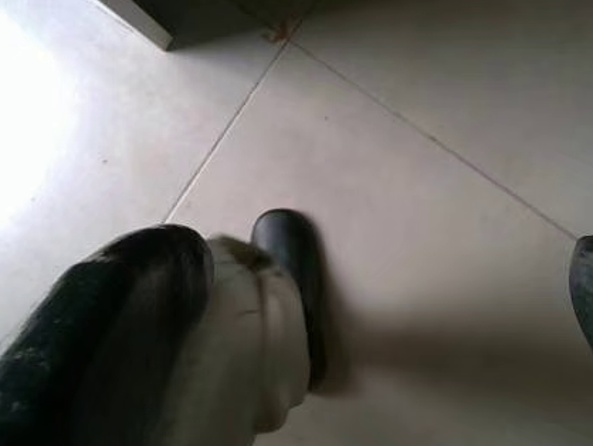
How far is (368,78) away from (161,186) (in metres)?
0.25

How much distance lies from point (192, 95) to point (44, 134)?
0.17 meters

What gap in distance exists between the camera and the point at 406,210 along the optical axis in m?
0.60

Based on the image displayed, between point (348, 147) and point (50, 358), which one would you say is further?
point (348, 147)

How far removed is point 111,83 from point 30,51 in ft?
0.31

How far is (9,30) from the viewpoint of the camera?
62.7cm

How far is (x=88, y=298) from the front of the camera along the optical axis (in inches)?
2.72

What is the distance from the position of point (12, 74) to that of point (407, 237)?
1.512 ft

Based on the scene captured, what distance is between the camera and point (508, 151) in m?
0.59

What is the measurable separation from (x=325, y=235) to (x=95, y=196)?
25.3 cm

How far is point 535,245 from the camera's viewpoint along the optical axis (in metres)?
0.60

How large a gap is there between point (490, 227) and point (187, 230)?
544mm

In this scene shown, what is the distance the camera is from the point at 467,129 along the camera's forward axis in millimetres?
597

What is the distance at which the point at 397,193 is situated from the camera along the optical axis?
60.5cm

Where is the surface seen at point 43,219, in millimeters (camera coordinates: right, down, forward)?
(-275, -4, 639)

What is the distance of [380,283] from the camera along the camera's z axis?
60.9cm

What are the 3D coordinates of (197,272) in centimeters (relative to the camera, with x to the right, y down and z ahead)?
(-1.8, 0.9, 10.4)

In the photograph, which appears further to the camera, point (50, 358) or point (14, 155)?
point (14, 155)

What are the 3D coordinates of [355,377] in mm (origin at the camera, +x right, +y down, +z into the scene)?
(64, 165, 617)

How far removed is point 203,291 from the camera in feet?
0.35

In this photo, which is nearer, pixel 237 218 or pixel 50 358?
pixel 50 358
